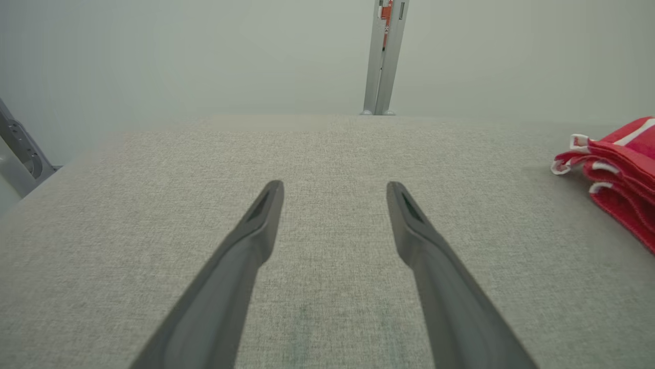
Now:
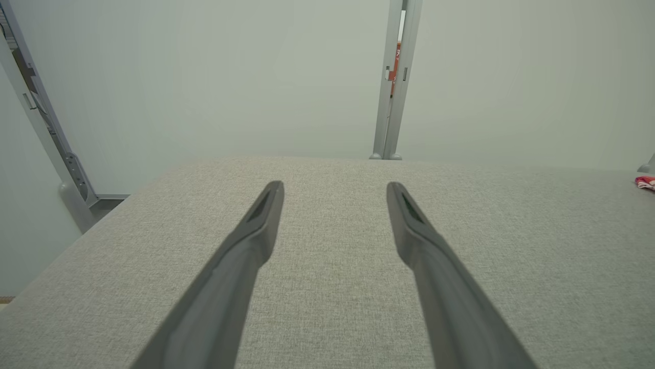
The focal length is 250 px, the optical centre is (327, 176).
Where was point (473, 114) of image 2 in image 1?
[478, 62]
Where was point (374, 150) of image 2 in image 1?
[365, 106]
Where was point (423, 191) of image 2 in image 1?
[429, 153]
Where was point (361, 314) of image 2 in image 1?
[351, 338]
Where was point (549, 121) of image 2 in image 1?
[560, 71]
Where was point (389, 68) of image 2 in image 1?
[382, 4]
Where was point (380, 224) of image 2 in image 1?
[376, 199]
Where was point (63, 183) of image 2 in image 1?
[1, 157]
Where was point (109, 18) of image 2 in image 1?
out of view
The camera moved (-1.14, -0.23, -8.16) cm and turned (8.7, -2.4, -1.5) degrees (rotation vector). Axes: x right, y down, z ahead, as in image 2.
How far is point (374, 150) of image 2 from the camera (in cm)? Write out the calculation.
Same point in image 1: (365, 106)
Lens distortion: small
Corrected for the turn = (365, 106) rotated by (-8.7, 2.4, 1.5) degrees = (376, 146)
Parallax in y = 146 - 150 = -4 px, too small to triangulate
Depth ~ 80.2 cm
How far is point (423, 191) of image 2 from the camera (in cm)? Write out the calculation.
Same point in image 1: (429, 153)
Lens distortion: small
Corrected for the turn = (429, 153) rotated by (-8.7, 2.4, 1.5) degrees = (441, 194)
Parallax in x = 441 - 423 = 18 px
Pixels from centre = 441 - 327 = 114 px
Depth = (focal length * move right - pixels from centre * move ahead) / parallax = (250 * (-1.14) - 114 * (-8.16)) / 18 = (-285 - (-930.24)) / 18 = 645.24 / 18 = 35.8 cm
